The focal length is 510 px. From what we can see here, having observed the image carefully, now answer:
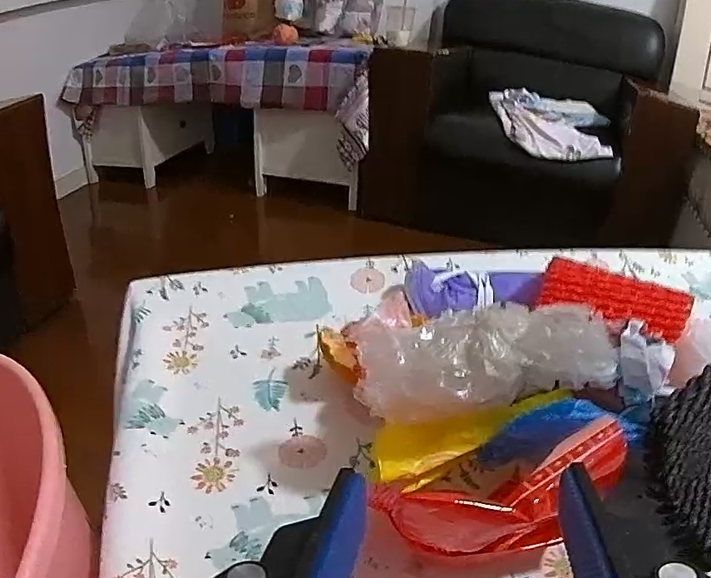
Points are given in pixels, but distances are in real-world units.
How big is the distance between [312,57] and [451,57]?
40.5cm

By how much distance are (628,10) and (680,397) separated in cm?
190.9

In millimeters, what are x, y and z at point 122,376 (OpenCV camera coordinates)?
(-143, 48, 284)

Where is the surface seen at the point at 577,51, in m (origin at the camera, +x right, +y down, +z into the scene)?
(0.715, -0.844, 1.517)

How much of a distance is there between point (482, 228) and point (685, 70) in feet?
3.282

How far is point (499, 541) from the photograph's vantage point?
6.00 inches

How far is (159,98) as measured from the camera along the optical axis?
5.423ft

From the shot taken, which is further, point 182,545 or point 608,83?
point 608,83

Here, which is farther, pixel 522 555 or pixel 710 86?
pixel 710 86

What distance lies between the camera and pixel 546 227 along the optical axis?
1.346 meters

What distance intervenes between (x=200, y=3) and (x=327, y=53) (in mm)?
1372

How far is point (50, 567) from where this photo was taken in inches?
5.69

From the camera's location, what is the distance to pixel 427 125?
4.484 ft

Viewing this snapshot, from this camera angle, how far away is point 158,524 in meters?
0.193

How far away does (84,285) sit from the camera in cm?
129.3

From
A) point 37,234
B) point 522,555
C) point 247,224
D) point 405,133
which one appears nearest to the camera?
point 522,555

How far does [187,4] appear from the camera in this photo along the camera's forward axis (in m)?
2.211

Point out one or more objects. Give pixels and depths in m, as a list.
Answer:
- blue wrapper (542, 423): 0.172 m
- table (194, 398): 0.261 m
- orange-red plastic wrapper (501, 505): 0.144 m
- yellow wrapper (435, 442): 0.190 m
